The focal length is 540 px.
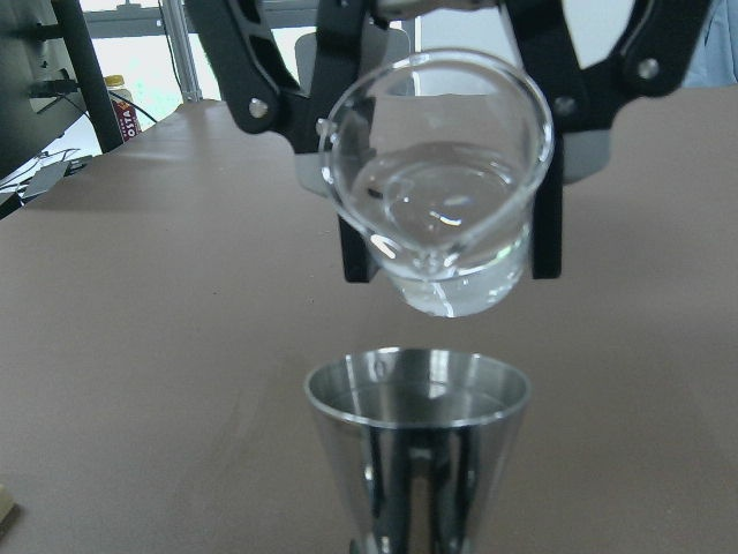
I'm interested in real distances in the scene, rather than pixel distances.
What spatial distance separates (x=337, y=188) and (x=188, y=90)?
46.95 inches

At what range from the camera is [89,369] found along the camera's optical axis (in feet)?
1.358

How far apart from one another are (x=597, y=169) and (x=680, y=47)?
30 millimetres

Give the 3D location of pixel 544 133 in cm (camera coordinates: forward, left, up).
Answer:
(11.7, -3.8, 3.2)

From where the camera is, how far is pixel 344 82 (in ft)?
0.457

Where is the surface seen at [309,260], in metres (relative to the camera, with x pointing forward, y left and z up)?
(0.546, 0.061, 0.020)

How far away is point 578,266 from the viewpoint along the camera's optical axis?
504 mm

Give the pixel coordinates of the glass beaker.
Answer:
(435, 173)

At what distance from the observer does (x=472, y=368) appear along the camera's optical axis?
180 millimetres

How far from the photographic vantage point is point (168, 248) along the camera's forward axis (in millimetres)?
584

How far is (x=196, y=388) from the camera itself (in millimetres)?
389

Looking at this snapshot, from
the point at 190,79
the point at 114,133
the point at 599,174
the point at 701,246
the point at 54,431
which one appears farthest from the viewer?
the point at 190,79

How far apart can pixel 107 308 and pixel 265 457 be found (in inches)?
9.81

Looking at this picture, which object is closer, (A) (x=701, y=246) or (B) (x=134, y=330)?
(B) (x=134, y=330)

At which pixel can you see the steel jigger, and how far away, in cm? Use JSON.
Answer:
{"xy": [419, 427], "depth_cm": 14.4}

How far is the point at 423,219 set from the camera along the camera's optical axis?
0.123 meters

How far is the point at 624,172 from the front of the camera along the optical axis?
2.291ft

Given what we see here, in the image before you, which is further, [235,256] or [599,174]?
[599,174]

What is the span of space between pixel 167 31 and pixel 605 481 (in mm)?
1163
